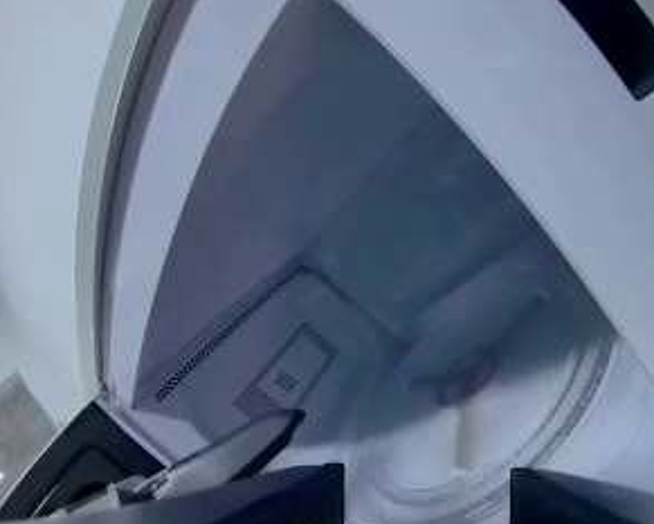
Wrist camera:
Depth to pixel (596, 342), please.
0.144 metres
Verify: pixel (198, 138) has smaller depth from the camera than the turntable plate at (486, 421). Return a boolean.
true
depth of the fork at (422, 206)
I don't see any fork in this image.
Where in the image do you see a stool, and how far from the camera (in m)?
No stool in view, so I can't say.
